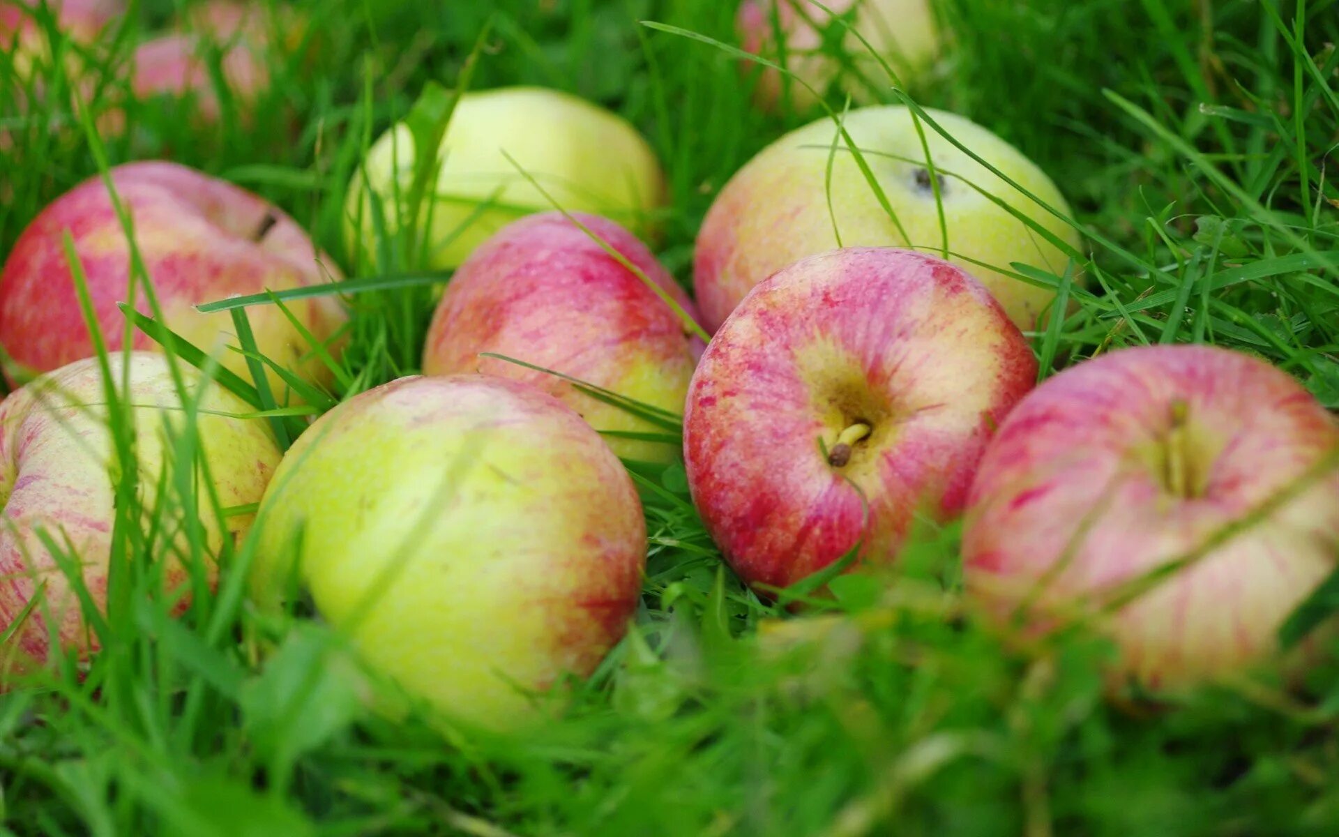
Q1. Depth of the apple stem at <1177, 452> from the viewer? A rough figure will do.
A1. 32 centimetres.

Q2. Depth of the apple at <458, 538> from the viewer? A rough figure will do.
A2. 34 centimetres.

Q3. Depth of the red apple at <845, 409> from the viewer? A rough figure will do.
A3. 38 centimetres.

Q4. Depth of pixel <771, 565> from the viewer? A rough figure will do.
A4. 37 centimetres.

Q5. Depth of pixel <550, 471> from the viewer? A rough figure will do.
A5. 36 centimetres.

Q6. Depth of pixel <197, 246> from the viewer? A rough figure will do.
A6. 47 centimetres.

